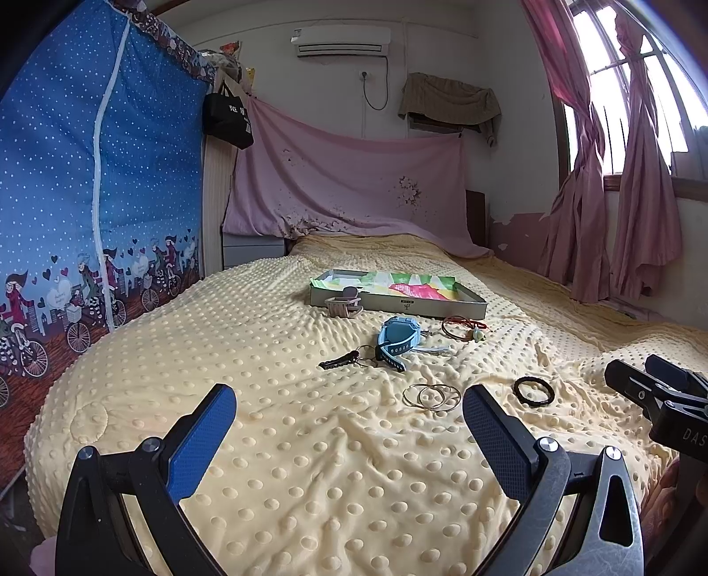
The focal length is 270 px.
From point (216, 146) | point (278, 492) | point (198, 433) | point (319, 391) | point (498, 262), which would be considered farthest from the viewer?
point (498, 262)

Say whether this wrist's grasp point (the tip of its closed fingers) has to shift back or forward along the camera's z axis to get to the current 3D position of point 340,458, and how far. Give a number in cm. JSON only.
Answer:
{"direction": "forward", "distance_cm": 6.5}

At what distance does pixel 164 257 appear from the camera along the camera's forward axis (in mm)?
914

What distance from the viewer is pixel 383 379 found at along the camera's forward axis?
293mm

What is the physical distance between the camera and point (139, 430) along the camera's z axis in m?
0.156

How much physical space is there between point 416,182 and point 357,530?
2090 millimetres

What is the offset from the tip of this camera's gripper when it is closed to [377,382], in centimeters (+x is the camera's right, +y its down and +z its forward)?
(3.0, 4.4, 15.6)

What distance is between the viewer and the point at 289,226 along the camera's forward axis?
1.564 m

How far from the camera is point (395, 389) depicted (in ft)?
0.910

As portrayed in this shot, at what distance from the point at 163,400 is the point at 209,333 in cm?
14.9

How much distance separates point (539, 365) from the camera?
337mm

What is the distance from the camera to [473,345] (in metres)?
0.368

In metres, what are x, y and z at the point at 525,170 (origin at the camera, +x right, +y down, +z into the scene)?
(1.148, -0.903, 1.334)

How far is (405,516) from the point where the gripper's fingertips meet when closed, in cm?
11.1

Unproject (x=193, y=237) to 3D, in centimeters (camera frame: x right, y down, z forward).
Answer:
(-75.5, -34.4, 113.2)

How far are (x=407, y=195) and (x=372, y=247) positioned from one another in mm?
649

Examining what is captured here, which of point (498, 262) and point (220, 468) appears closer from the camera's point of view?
point (220, 468)

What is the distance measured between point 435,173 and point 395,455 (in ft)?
6.872

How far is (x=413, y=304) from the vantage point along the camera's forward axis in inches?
19.26

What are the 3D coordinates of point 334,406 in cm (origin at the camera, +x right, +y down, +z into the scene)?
(-1.4, 9.3, 25.0)

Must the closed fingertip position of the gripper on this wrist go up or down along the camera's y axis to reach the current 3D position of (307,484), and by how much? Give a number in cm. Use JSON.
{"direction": "down", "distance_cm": 9.5}

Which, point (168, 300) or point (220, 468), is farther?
point (168, 300)

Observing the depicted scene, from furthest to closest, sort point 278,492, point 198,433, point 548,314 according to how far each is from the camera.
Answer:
point 548,314
point 278,492
point 198,433

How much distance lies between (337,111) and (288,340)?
208.9cm

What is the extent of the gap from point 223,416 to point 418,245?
5.046 feet

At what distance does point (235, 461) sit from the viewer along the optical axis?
18.0 cm
